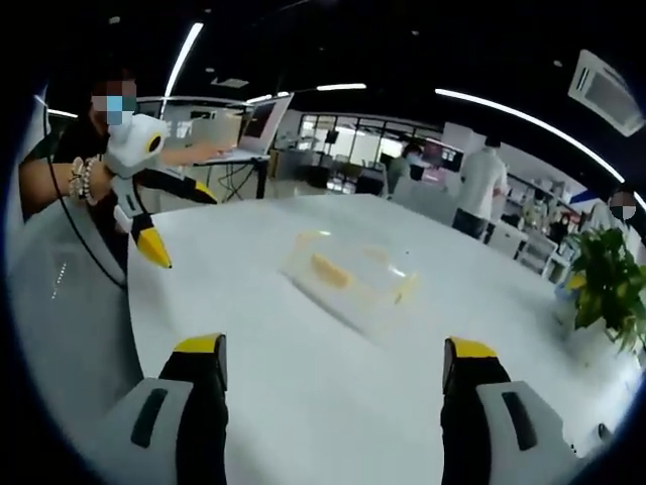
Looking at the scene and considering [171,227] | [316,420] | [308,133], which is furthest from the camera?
[308,133]

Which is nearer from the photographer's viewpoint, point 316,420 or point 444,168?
point 316,420

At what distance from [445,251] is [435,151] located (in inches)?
117.86

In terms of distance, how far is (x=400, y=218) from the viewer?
0.886 m

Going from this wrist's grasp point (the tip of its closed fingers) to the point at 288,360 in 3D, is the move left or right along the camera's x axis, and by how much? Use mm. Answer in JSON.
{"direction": "left", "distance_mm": 59}

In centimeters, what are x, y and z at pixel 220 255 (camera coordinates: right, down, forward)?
(-20.7, 1.7, 36.1)

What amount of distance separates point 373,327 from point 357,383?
0.097 metres

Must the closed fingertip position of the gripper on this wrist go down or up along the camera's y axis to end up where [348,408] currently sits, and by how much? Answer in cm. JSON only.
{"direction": "down", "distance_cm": 10.6}

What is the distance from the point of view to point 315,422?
0.485 feet

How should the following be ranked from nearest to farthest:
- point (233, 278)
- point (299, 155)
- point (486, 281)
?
point (233, 278) → point (486, 281) → point (299, 155)

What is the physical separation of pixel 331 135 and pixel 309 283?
5397 mm

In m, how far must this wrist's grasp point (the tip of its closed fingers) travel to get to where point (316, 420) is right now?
0.112

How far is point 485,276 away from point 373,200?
719 mm

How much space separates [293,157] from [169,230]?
4.932 metres

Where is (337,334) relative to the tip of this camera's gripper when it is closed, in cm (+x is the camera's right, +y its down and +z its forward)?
(-0.3, 5.9, 13.2)

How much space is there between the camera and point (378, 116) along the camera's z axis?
15.904ft

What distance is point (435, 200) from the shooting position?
4.281 ft

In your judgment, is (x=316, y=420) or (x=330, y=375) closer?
(x=316, y=420)

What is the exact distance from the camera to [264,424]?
0.443 ft

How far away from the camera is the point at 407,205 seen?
138.3 centimetres

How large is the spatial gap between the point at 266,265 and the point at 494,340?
441 millimetres

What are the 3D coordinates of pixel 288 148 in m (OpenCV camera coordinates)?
(-1.108, -2.501, 4.996)

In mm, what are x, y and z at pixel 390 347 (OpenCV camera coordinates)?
(77, 133, 253)

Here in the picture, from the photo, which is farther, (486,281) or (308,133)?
(308,133)

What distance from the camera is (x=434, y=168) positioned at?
2981mm

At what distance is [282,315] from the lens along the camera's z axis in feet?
0.887

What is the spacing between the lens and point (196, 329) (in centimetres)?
20.8
